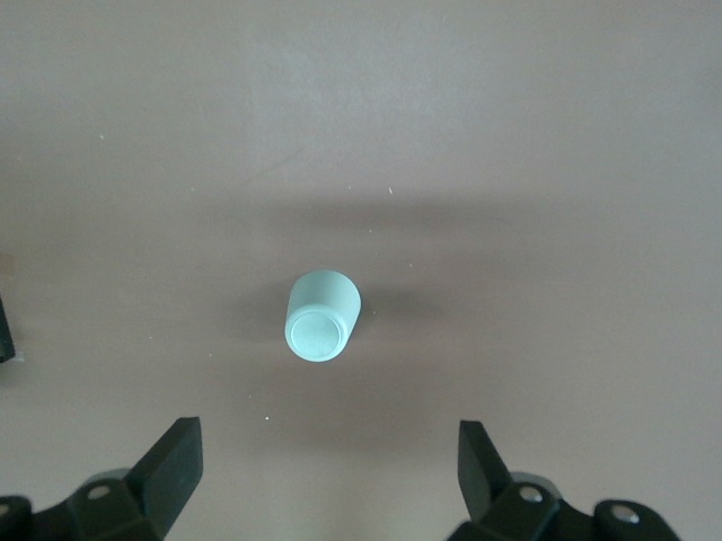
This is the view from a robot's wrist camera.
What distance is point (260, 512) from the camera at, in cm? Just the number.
55.0
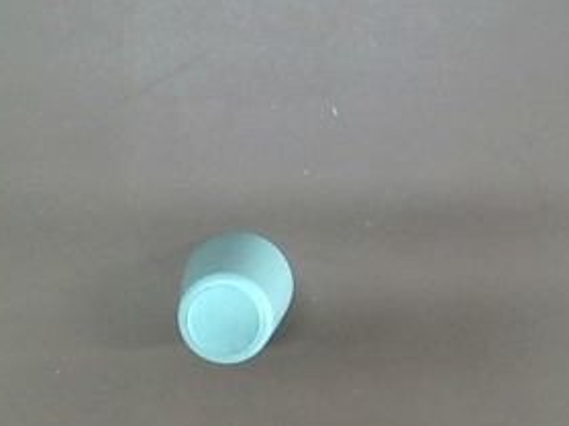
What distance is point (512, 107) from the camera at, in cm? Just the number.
52.3
